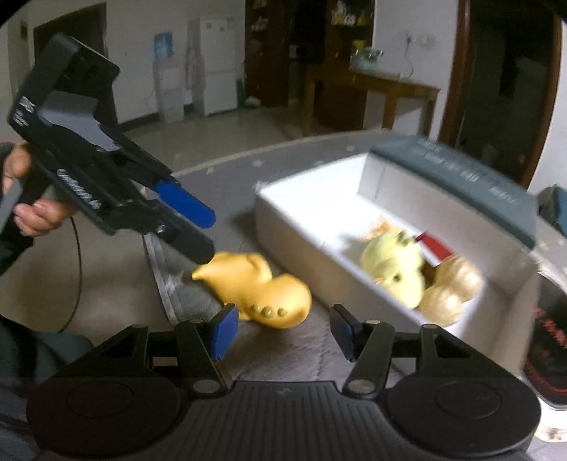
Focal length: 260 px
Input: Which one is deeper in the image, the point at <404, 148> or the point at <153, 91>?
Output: The point at <153, 91>
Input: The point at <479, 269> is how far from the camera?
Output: 252 millimetres
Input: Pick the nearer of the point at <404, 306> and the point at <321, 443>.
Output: The point at <321, 443>
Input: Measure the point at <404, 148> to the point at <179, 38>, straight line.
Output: 3785 millimetres
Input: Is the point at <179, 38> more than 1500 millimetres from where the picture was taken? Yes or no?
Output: Yes
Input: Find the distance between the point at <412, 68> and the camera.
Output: 1670 millimetres
